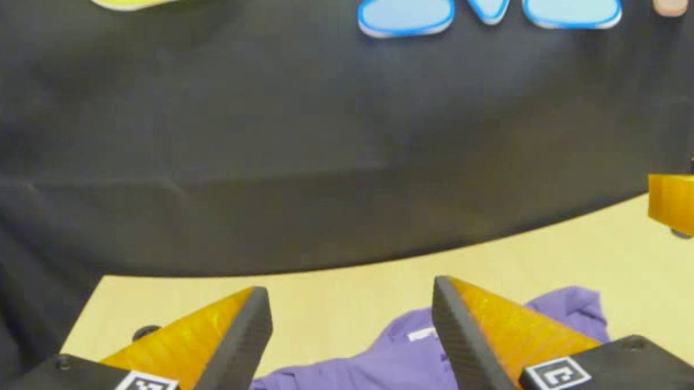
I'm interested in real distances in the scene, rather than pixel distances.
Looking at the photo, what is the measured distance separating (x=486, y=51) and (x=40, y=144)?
0.780 m

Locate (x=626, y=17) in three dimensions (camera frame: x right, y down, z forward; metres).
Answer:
(0.479, -0.306, 0.415)

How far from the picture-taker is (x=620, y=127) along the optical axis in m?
0.514

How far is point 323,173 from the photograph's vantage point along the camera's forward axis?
21.02 inches

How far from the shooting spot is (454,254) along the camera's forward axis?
583 millimetres

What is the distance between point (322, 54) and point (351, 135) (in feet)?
0.437

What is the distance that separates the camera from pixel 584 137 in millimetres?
523

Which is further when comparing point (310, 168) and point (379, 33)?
point (310, 168)

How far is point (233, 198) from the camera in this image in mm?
551

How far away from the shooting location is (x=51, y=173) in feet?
1.739

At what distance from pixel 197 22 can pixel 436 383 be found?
592 millimetres

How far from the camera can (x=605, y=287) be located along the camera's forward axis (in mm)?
439

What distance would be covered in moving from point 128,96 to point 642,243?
89.7 cm

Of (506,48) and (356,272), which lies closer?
(506,48)

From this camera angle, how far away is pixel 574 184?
22.38 inches

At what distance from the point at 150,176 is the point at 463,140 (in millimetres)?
491

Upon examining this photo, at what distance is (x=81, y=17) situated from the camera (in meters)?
0.404

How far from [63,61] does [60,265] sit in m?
0.510

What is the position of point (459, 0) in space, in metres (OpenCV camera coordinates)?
(0.158, -0.293, 0.418)

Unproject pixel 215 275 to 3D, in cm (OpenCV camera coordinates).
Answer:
(-23.1, 17.1, 62.0)

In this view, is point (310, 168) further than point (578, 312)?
Yes
